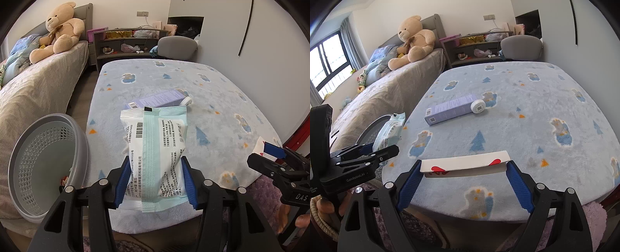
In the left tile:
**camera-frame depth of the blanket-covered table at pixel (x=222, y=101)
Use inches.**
approx. 15.0 in

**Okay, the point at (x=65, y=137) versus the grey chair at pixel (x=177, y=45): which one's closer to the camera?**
the point at (x=65, y=137)

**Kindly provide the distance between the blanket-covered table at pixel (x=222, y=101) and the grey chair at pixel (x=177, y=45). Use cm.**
approx. 71.3 cm

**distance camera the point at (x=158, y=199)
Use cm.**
approx. 9.5 cm

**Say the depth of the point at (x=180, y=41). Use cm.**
approx. 73.5 cm

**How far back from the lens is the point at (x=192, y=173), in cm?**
approx. 8.7 cm

